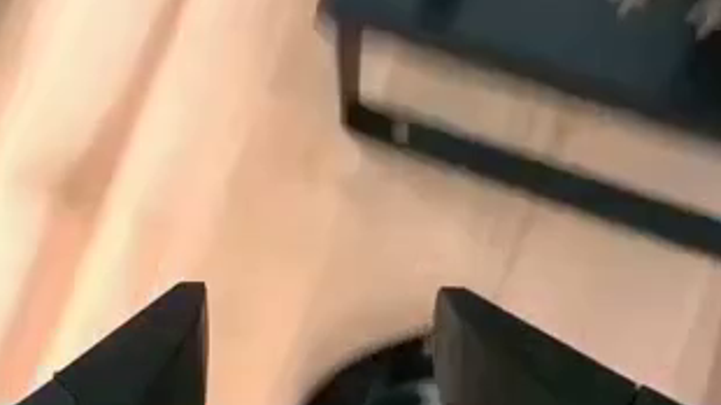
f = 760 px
Input: Say the depth of the point at column 694, row 359.
Output: Around 291 millimetres
Input: Based on this photo, what's the distance between the point at column 626, row 171 and the point at column 268, row 378?
Output: Around 157 millimetres
Input: Give me the range from the camera to the point at column 68, row 205.
Output: Around 296 millimetres
Input: Tell me the distance between the camera and the point at column 268, row 378.
Output: Around 290 millimetres
Input: The point at column 480, row 287 — depth?
Output: Around 293 millimetres
